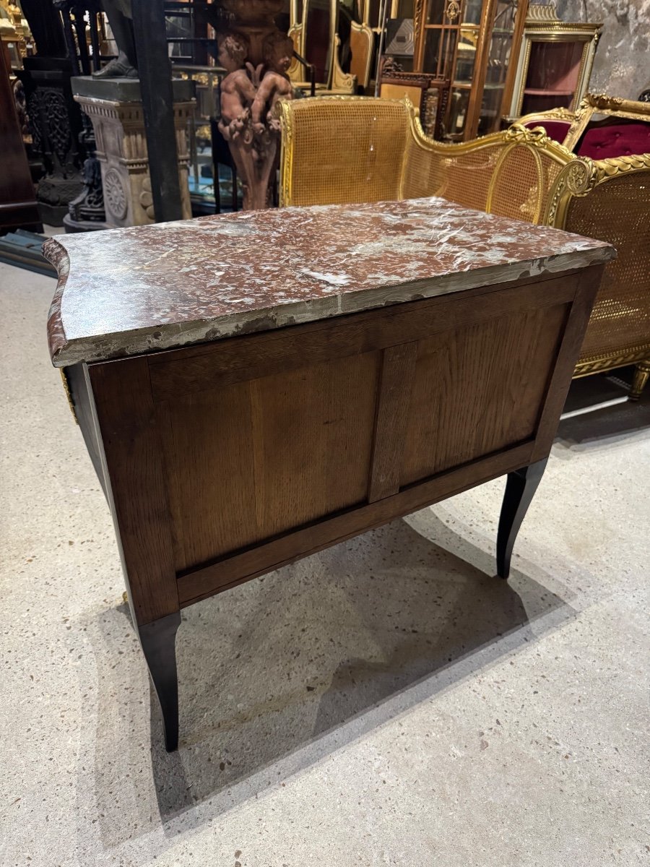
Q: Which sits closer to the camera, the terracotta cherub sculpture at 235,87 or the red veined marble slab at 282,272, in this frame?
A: The red veined marble slab, I think.
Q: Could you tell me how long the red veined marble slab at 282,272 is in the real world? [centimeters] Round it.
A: I'd put the red veined marble slab at 282,272 at 88 cm.
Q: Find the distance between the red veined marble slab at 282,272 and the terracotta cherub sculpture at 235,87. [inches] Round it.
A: 95 in
